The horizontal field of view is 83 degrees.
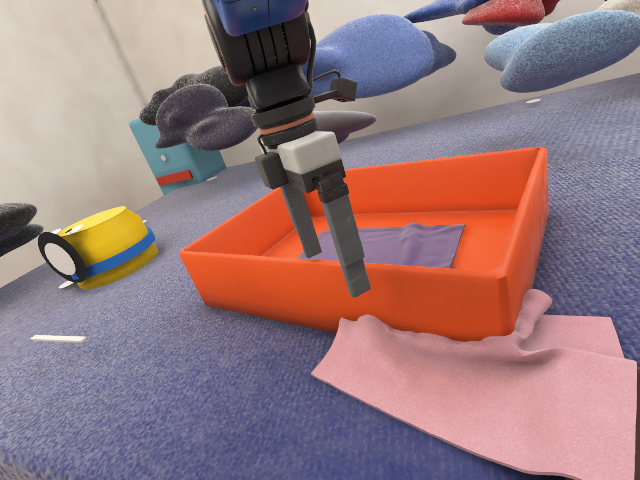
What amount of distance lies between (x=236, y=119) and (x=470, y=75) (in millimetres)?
1420

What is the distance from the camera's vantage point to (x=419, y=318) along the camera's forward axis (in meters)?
0.472

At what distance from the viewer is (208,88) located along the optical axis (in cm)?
163.3

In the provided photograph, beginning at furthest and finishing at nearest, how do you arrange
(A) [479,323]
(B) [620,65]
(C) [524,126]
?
(B) [620,65]
(C) [524,126]
(A) [479,323]

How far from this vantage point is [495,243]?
674 millimetres

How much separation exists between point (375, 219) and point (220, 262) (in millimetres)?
429

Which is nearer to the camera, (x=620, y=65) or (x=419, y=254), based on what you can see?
(x=419, y=254)

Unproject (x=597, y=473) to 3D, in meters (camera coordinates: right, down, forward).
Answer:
(0.225, 0.190, 0.293)

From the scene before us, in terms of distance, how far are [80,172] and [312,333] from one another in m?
2.543

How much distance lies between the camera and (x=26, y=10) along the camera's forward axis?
89.07 inches

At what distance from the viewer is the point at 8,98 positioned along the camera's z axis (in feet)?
6.992

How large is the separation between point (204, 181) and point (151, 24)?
1379 mm

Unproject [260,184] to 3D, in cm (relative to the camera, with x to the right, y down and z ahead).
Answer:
(-28.0, -26.2, 170.4)

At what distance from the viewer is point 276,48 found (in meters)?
0.338

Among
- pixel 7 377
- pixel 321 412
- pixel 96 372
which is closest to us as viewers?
pixel 321 412

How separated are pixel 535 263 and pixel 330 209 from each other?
0.399 meters

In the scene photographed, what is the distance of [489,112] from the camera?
1.651 meters

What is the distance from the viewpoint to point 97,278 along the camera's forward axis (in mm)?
1099

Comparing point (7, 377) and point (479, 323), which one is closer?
point (479, 323)

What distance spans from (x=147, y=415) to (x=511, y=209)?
77.4cm

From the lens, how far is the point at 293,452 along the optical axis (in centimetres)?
42.6

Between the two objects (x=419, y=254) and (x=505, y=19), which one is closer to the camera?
(x=419, y=254)

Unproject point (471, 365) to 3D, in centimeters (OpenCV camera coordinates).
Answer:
(18.7, 15.5, 44.7)
